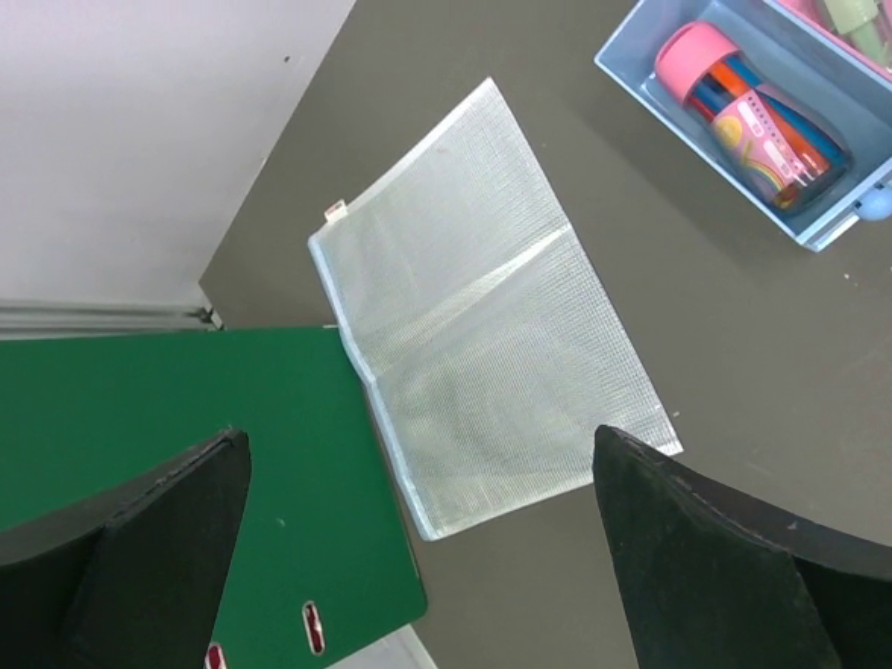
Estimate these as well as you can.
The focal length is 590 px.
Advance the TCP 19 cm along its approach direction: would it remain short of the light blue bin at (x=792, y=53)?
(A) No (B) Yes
B
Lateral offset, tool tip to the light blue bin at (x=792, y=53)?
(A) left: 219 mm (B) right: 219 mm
B
